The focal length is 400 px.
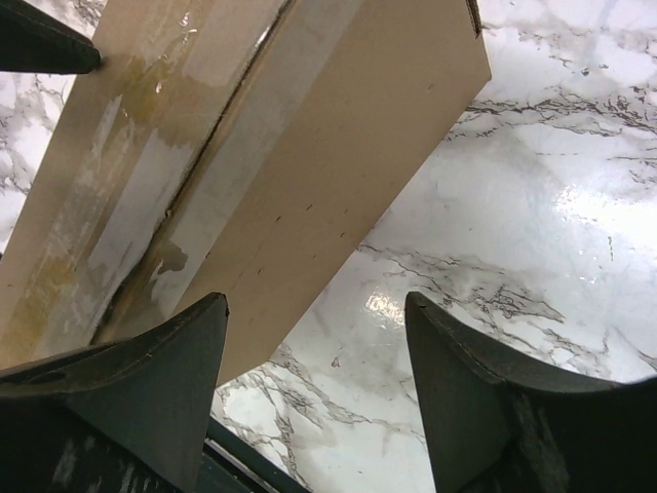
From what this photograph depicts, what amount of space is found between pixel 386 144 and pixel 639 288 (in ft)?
0.529

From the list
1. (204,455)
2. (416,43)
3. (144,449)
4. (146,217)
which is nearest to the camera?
(144,449)

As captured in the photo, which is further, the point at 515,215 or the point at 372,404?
the point at 372,404

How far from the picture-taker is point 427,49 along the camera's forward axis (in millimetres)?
160

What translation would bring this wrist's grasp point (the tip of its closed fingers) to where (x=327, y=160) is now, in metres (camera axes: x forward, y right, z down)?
(0.015, 0.005, -0.055)

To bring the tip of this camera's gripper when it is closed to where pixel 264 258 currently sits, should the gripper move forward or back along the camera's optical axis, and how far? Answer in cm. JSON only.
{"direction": "forward", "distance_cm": 3.5}

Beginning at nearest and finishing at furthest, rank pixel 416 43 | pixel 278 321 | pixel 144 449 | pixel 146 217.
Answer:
pixel 144 449, pixel 146 217, pixel 416 43, pixel 278 321

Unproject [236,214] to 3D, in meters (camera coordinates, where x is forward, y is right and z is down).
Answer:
(0.139, -0.033, -0.012)

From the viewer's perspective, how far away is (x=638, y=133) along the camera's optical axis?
21.6 centimetres

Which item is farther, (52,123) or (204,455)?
(52,123)

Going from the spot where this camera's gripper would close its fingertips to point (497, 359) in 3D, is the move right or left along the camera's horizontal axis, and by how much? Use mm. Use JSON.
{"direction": "right", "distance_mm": 41}

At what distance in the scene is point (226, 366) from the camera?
253 mm

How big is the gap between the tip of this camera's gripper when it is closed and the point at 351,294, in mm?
147

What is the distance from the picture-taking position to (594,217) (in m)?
0.226

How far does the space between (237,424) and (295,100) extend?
0.308 meters

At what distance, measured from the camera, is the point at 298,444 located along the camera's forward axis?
0.320 meters

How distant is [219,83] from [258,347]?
8.14 inches

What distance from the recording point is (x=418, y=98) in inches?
7.34

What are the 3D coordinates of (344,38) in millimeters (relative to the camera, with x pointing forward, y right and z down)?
(116, 4, -61)

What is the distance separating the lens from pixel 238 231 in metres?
0.147

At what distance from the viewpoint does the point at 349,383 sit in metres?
0.298

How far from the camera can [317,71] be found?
4.61 inches

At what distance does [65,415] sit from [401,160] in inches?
8.04

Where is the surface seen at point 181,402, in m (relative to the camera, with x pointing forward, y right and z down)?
(0.102, -0.038, 0.039)

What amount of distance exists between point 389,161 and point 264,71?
12.5cm

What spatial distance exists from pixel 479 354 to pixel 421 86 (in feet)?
0.440

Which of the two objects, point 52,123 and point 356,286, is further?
point 52,123
